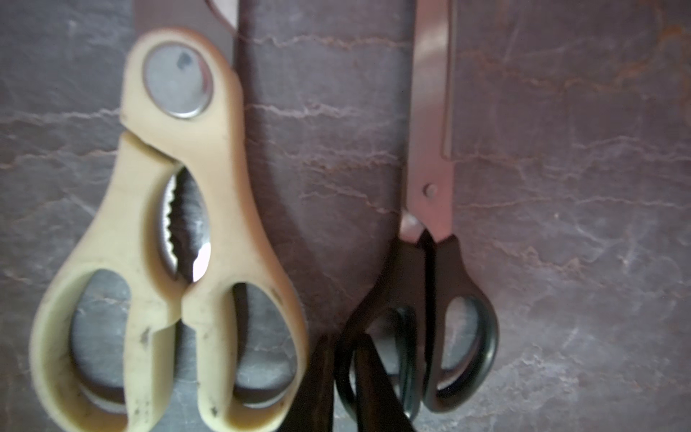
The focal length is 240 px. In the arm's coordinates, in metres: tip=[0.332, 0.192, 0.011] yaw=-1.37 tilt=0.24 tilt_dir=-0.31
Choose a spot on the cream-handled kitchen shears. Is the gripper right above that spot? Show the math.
Cream-handled kitchen shears: at (224, 186)
Going straight down, the gripper lands at: (343, 351)
Offset right in the image ≈ -0.035 m
Offset up in the image ≈ 0.062 m
Image right, in the arm's axes = (cos(yaw), sin(yaw)) = (cos(-1.37), sin(-1.37)) = (0.199, -0.980)
Image up, in the arm's axes = (-sin(yaw), cos(yaw)) = (0.980, 0.199)
Move = offset right · image right + offset up · image up = -0.035 · (0.199, -0.980) + 0.062 · (0.980, 0.199) = (0.054, 0.047) m
Goal = tip + move = (0.332, 0.192) + (0.054, 0.047) = (0.386, 0.239) m
Length of the move = √(0.054² + 0.047²) = 0.072 m
Lined up (within 0.02 m)? 0.072 ≥ 0.02, so no
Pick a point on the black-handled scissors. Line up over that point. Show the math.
Black-handled scissors: at (430, 195)
Going straight down, the gripper lands at: (343, 351)
Offset right in the image ≈ 0.028 m
Offset up in the image ≈ 0.059 m
Image right, in the arm's axes = (cos(yaw), sin(yaw)) = (cos(-1.37), sin(-1.37)) = (0.199, -0.980)
Image up, in the arm's axes = (-sin(yaw), cos(yaw)) = (0.980, 0.199)
Move = offset right · image right + offset up · image up = 0.028 · (0.199, -0.980) + 0.059 · (0.980, 0.199) = (0.063, -0.016) m
Goal = tip + move = (0.332, 0.192) + (0.063, -0.016) = (0.395, 0.176) m
Length of the move = √(0.063² + (-0.016)²) = 0.065 m
Lined up already (within 0.02 m)? 0.065 ≥ 0.02, so no
